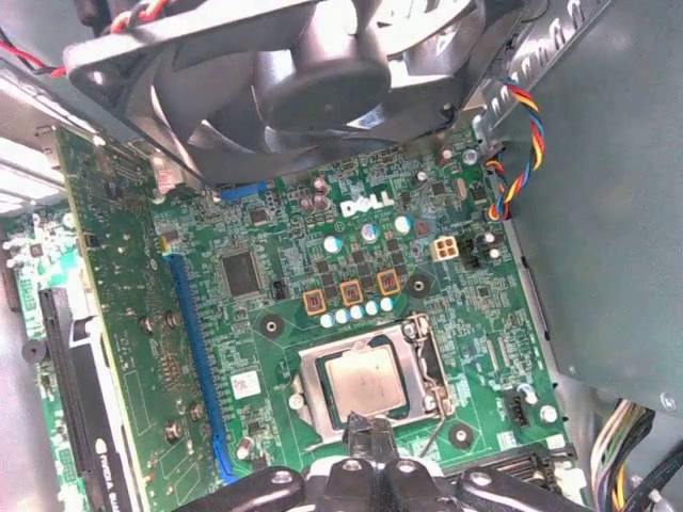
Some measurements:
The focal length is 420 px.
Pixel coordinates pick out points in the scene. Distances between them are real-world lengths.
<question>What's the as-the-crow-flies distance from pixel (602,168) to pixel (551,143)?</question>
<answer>about 3.1 cm</answer>
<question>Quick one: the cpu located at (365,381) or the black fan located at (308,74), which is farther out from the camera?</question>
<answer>the cpu</answer>
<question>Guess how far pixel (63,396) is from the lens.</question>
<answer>about 19.6 cm</answer>
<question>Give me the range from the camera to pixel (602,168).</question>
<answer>about 14.2 cm</answer>
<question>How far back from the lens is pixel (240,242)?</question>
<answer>about 21.3 cm</answer>
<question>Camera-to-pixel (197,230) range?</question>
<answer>about 21.3 cm</answer>
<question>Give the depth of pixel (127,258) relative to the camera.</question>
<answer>about 16.3 cm</answer>
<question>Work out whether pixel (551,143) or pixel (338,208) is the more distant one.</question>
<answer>pixel (338,208)</answer>
